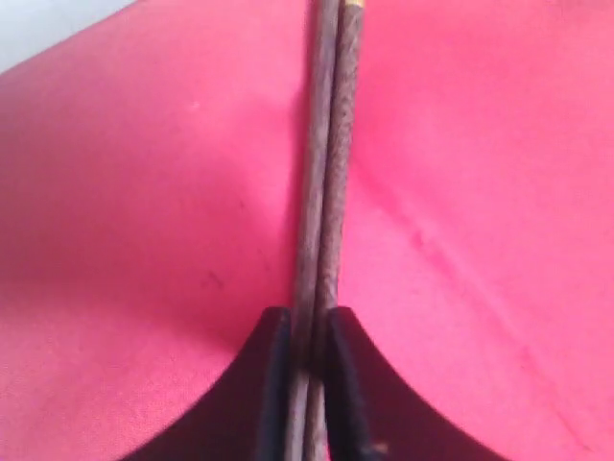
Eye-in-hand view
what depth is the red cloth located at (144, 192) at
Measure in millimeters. 131 mm
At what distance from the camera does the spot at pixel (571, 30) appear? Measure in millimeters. 160 mm
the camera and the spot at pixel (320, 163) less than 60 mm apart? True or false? false
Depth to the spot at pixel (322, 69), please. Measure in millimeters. 142 mm
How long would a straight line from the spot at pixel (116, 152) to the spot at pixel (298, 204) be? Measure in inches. 2.1 in
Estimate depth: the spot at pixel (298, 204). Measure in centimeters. 13.6 cm
